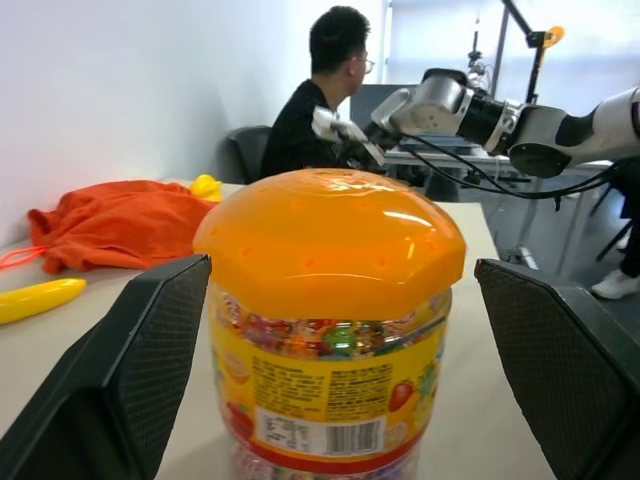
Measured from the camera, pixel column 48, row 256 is 54 centimeters away.
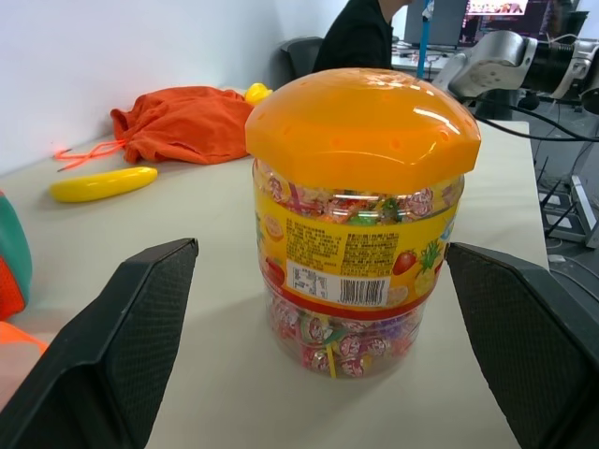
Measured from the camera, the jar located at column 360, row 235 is 18 centimeters away.
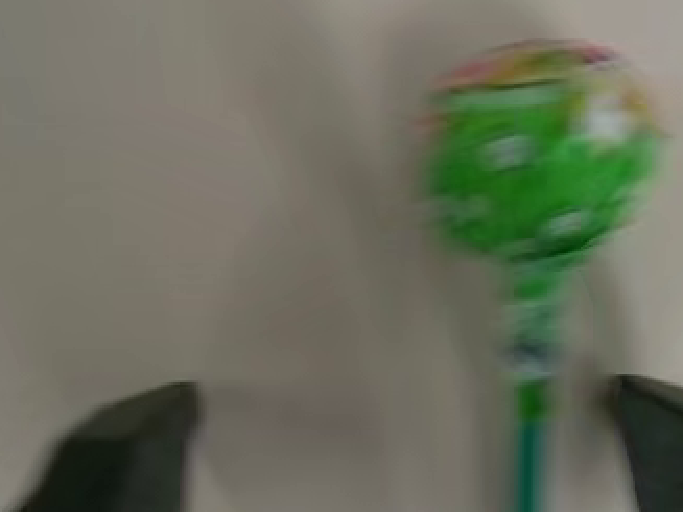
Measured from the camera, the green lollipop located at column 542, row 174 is 8 centimeters away.
